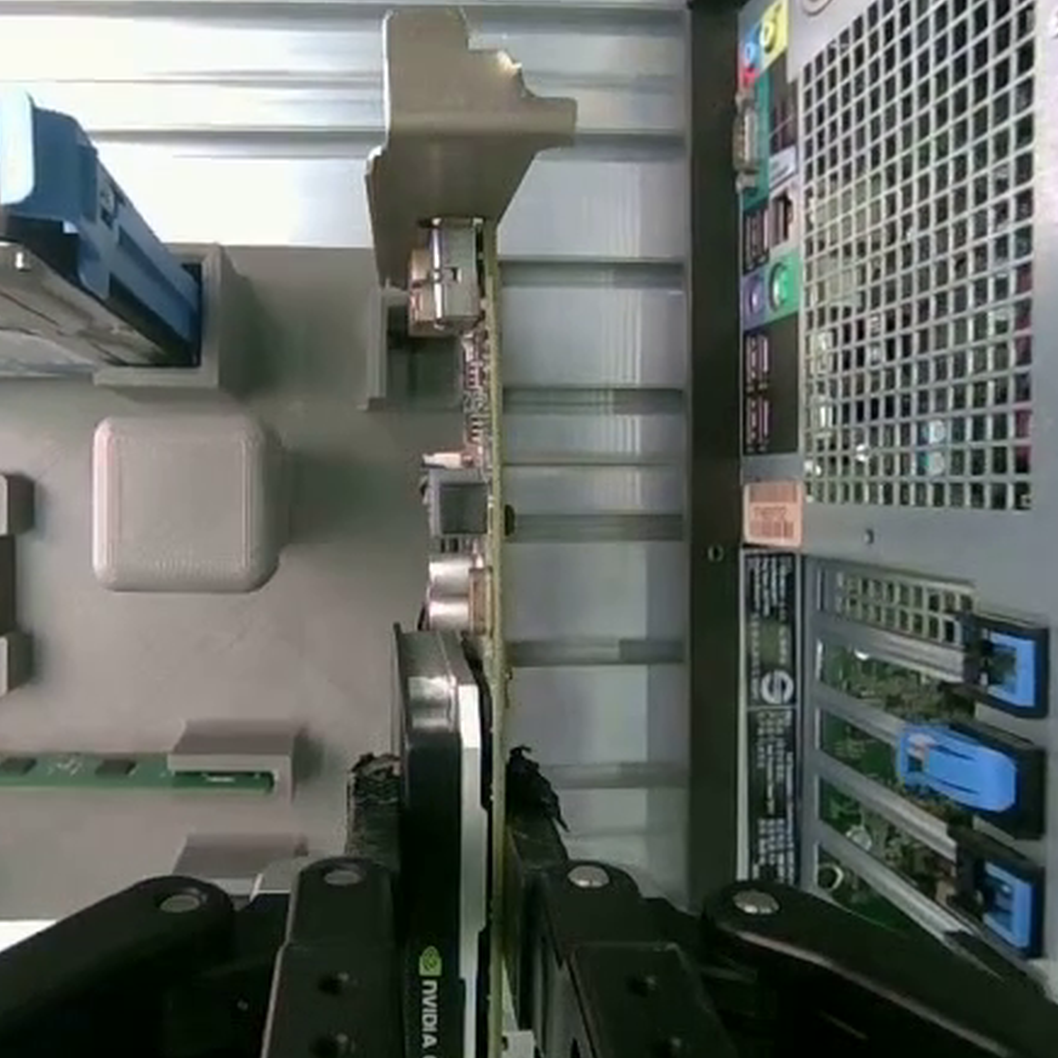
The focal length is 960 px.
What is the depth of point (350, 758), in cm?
29.9
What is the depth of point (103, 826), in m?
0.294
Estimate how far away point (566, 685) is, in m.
0.305
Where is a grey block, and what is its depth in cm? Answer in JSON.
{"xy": [188, 474], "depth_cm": 15.3}
